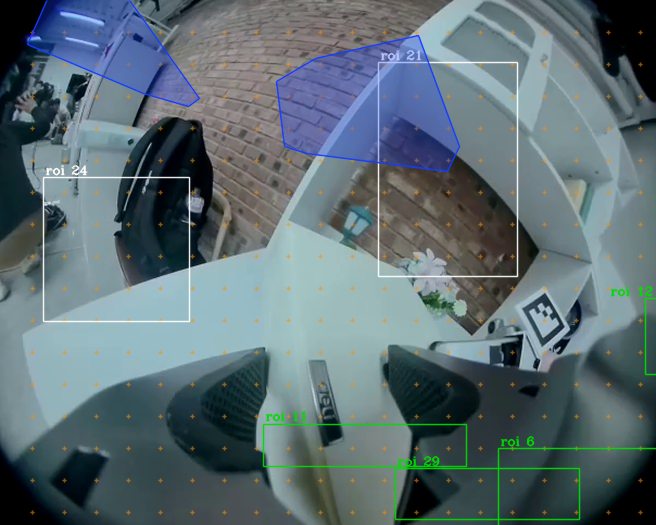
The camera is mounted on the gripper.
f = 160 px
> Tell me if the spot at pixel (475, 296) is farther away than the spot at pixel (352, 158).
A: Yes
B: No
A
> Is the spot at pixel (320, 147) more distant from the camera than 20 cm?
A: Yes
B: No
A
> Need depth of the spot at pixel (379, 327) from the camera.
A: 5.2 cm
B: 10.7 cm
B
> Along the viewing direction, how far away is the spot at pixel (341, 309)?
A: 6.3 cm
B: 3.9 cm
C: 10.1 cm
C
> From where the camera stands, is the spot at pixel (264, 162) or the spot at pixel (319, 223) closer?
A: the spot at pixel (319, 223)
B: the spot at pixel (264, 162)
A
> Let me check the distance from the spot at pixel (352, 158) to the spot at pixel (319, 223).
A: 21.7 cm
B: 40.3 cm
A
